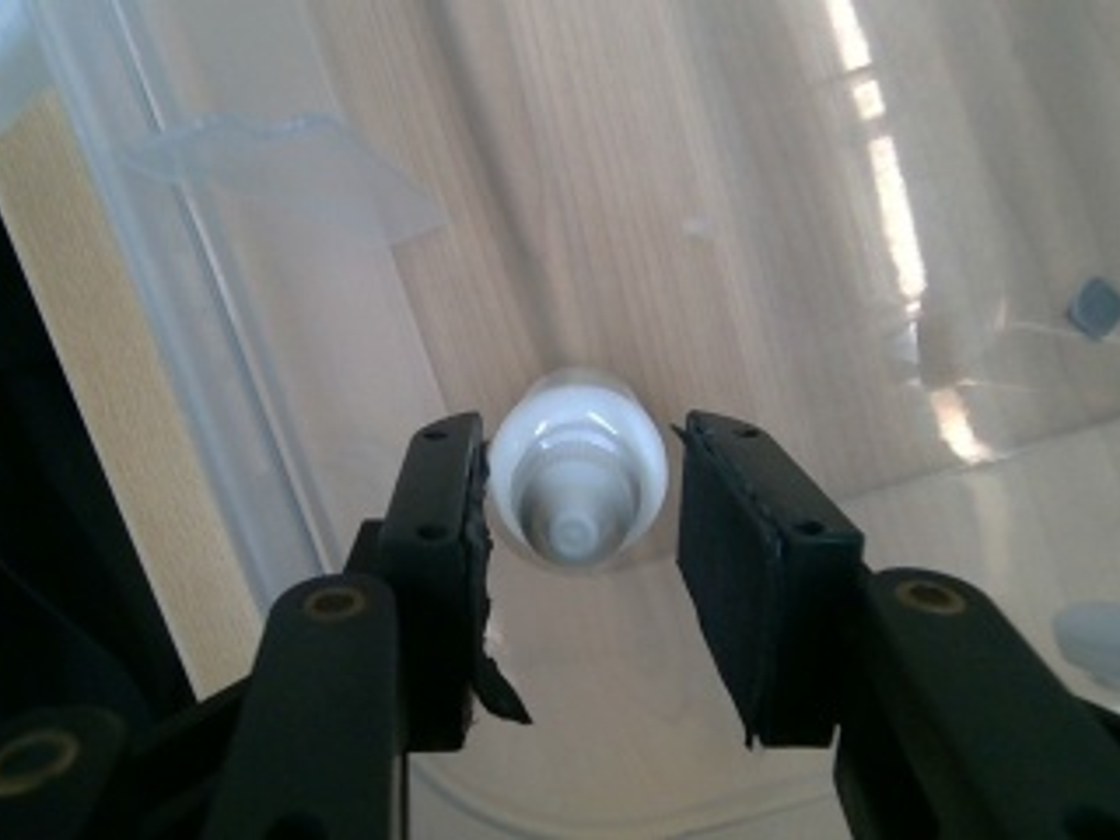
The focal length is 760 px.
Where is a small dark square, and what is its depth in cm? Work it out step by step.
Location: (1097, 306)
Endpoints: (1075, 329), (1114, 290)
Size in the image = √((1114 - 1075)² + (329 - 290)²) = 55 px
Real size ≈ 1.2 cm
Distance from the camera = focal length · real size / size in the image = 760 · 1.2 / 55 = 16.6 cm
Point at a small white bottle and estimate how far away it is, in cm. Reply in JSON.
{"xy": [575, 502], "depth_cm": 9.2}
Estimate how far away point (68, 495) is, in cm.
21.1
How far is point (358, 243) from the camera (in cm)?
17.8
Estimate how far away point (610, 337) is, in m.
0.178
